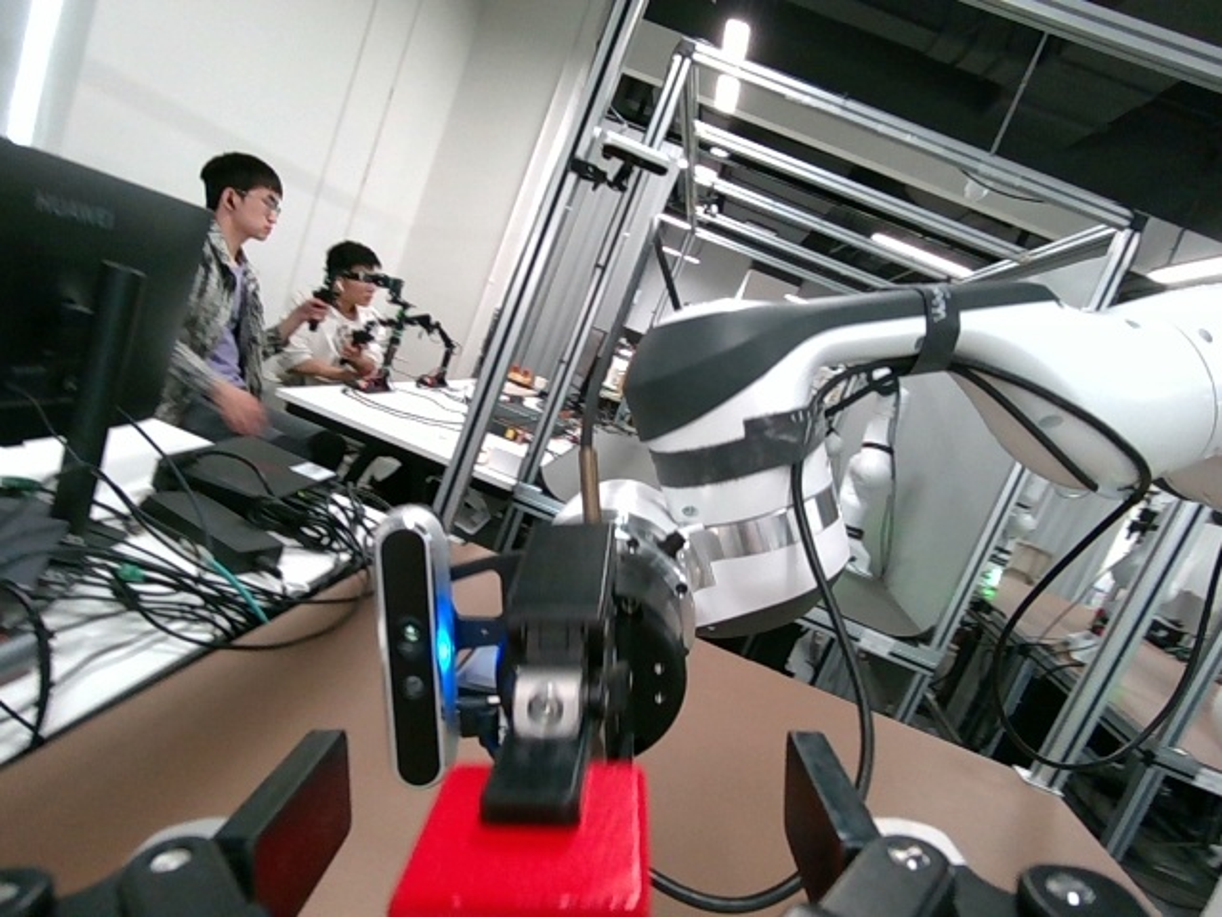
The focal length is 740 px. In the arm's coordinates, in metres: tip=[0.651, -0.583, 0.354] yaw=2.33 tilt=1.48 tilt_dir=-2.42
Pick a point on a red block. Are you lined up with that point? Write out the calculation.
Red block: pixel (468, 868)
Spot straight below the gripper: (510, 895)
Gap right in the picture ≈ -0.011 m
Gap up in the picture ≈ 0.007 m
Picture right, in the arm's axes = (cos(yaw), sin(yaw)) = (cos(2.33), sin(2.33)) = (-0.688, 0.725)
Picture up, in the arm's axes = (-sin(yaw), cos(yaw)) = (-0.725, -0.688)
Move = gap right × picture right + gap up × picture up = -0.011 × (-0.688, 0.725) + 0.007 × (-0.725, -0.688) = (0.002, -0.013) m
Goal = tip + move = (0.651, -0.583) + (0.002, -0.013) = (0.653, -0.596) m
Length of the move = √(0.002² + (-0.013)²) = 0.013 m
Lined up (within 0.02 m)? 0.013 < 0.02, so yes
